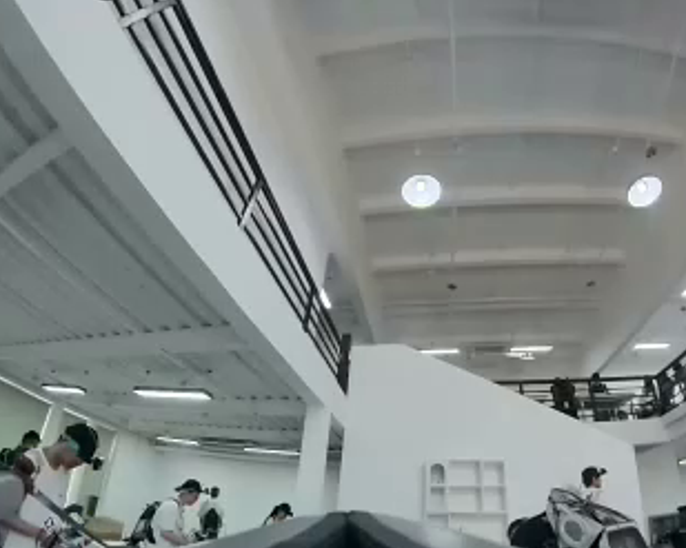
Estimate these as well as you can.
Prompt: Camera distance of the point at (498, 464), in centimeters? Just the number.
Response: 353.5

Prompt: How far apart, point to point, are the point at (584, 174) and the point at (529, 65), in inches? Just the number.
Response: 94.0

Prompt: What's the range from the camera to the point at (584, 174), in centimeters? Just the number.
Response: 544.2

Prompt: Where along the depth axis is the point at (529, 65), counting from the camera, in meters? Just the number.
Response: 4.262

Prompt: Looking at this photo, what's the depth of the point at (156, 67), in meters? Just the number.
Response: 1.750

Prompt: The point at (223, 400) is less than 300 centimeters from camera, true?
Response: nope

